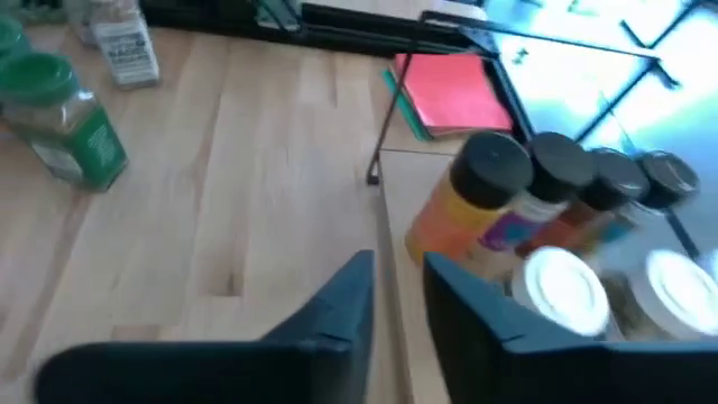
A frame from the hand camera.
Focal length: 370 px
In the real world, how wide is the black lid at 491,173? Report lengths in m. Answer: I'd put it at 0.048 m.
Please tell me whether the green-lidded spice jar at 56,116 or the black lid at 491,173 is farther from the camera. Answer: It's the green-lidded spice jar.
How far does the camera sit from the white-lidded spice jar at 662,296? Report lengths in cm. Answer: It's about 18.7 cm away.
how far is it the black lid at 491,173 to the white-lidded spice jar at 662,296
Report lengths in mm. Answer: I get 107 mm.
